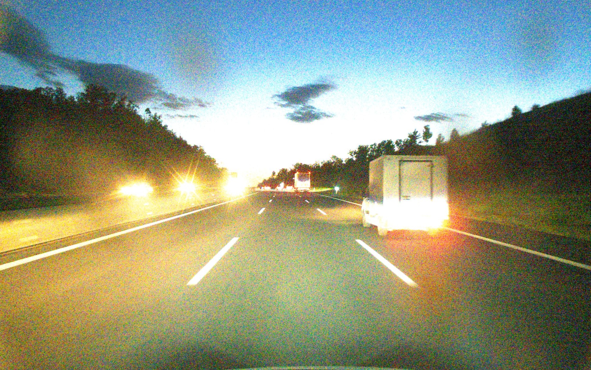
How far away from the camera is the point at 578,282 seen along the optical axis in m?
7.84

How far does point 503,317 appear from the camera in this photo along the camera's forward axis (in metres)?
5.80

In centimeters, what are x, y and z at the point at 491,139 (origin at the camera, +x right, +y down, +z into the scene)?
(2047, -427, 5313)

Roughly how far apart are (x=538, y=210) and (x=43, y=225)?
2026 cm

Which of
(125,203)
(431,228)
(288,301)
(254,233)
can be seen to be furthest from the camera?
(125,203)

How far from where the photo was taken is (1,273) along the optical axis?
8.26 m

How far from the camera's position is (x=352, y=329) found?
17.3ft

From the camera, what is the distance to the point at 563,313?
5.99 m

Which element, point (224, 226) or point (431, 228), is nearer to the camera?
point (431, 228)

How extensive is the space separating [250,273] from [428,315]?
3613 mm

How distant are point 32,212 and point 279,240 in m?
6.29

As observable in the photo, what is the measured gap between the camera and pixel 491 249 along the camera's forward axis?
39.1ft

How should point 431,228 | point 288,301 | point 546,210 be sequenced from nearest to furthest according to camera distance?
point 288,301 → point 431,228 → point 546,210

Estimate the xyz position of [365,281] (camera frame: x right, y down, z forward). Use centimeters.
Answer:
(104, 151, 795)

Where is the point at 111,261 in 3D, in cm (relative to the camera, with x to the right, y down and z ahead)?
(-373, 149, 983)

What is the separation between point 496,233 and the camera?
15.8 meters

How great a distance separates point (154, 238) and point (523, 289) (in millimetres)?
9816

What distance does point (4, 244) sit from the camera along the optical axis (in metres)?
11.0

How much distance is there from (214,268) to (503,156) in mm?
36964

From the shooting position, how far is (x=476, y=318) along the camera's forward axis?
224 inches

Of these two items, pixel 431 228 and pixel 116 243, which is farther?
pixel 431 228

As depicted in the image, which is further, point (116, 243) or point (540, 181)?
point (540, 181)

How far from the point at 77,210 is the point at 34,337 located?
36.6 ft
